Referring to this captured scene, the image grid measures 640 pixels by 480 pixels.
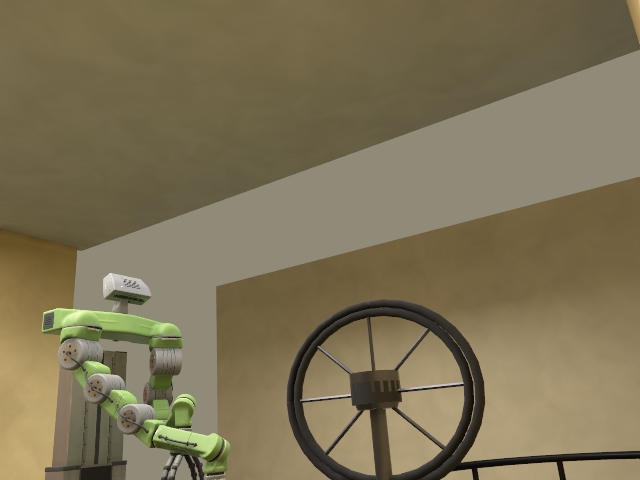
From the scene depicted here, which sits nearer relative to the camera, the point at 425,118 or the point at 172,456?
the point at 172,456

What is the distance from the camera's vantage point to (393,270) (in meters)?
6.72

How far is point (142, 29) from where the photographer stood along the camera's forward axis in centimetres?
276.4

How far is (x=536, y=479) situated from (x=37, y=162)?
16.954ft

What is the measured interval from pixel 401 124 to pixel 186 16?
166.6cm

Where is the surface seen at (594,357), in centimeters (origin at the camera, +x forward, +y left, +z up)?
(532.5, -262.1, -112.2)

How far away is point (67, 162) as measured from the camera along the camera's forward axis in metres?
3.99

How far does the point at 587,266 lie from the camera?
554.8 cm

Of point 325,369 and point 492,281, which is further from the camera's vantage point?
point 325,369

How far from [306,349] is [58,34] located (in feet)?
7.71

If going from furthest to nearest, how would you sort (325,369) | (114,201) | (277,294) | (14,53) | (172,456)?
(277,294), (325,369), (114,201), (14,53), (172,456)

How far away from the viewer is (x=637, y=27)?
83.22 inches

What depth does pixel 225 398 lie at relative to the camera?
7683mm

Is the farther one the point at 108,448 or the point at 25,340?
the point at 25,340

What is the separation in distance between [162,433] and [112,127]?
2.41m

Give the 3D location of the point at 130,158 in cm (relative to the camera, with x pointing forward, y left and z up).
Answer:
(399.7, 135.8, 58.4)

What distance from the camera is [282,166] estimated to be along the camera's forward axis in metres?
4.29

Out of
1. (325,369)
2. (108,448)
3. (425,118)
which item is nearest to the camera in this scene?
(108,448)

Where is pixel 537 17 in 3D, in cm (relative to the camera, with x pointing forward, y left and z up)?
(288.6, -112.5, 115.1)

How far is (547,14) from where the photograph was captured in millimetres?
2869

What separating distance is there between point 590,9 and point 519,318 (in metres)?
3.61

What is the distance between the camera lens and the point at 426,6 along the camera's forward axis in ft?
9.03

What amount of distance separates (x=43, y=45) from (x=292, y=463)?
560.3 centimetres
